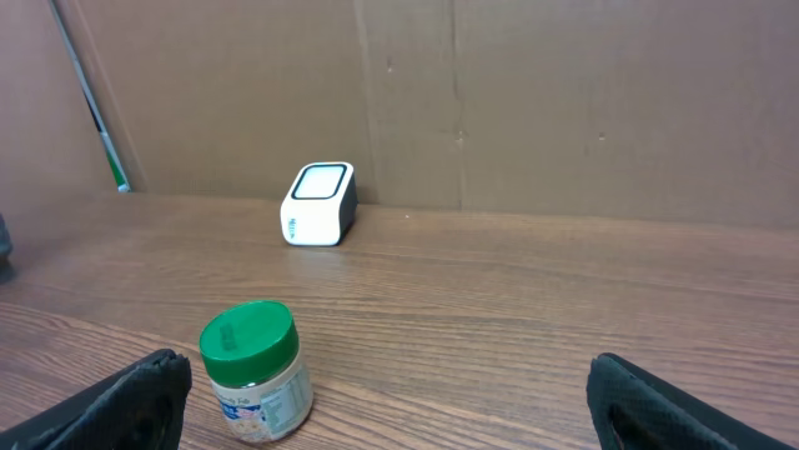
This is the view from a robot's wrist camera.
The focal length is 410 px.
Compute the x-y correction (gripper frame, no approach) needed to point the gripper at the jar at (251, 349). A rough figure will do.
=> Left by 10 centimeters, down by 11 centimeters
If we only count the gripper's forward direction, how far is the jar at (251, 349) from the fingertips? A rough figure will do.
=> ~13 centimeters
